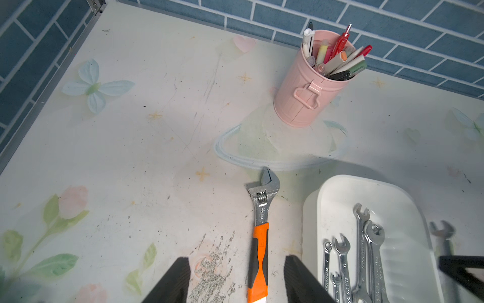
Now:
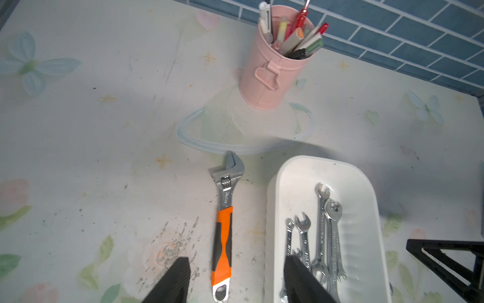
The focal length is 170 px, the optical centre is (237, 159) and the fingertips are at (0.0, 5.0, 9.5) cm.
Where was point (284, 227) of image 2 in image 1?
[321, 248]
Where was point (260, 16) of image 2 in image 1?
[303, 41]
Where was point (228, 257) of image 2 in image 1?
[264, 275]
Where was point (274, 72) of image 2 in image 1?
[315, 92]
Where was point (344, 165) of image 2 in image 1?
[388, 187]
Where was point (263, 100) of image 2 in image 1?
[298, 118]
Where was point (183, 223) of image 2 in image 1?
[220, 236]
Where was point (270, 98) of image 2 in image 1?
[306, 116]
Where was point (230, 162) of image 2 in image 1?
[266, 178]
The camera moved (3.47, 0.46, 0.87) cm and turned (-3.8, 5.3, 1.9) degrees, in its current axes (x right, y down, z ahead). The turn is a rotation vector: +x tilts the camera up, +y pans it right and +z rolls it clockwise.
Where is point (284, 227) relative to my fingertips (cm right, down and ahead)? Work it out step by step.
Match in image 1: (321, 248)
Lens distortion: small
With the camera's turn undone = (321, 248) rotated by (3.8, -5.3, -1.9) degrees = (303, 229)
Shift in x = 303 - 284 = 19 px
Pixels from centre = 303 - 237 = 66 px
Depth = (focal length * move right - pixels from centre * move ahead) / shift = (170 * 3.47 - 66 * 0.87) / 19 = (589.9 - 57.42) / 19 = 532.48 / 19 = 28.0 cm
Right of the camera: about 7.8 cm
Down from the camera: about 10.4 cm
From the fingertips = (right, down, depth) - fingertips = (7.8, 10.4, 28.0) - (0.0, 5.0, 9.5) = (7.8, 5.4, 18.5) cm
Would the fingertips close on that exact spot? no
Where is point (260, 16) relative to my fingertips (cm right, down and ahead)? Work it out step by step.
Match in image 1: (303, 41)
Lens distortion: small
With the camera's turn undone = (303, 41) rotated by (3.8, -5.3, -1.9) degrees = (284, 26)
Shift in x = 284 - 260 = 24 px
Pixels from centre = 284 - 237 = 47 px
Depth = (focal length * move right - pixels from centre * move ahead) / shift = (170 * 3.47 - 47 * 0.87) / 24 = (589.9 - 40.89) / 24 = 549.01 / 24 = 22.9 cm
Right of the camera: about 3.1 cm
Down from the camera: about -18.2 cm
From the fingertips = (right, down, depth) - fingertips = (3.1, -18.2, 22.9) - (0.0, 5.0, 9.5) = (3.1, -23.2, 13.4) cm
Would the fingertips close on that exact spot? no
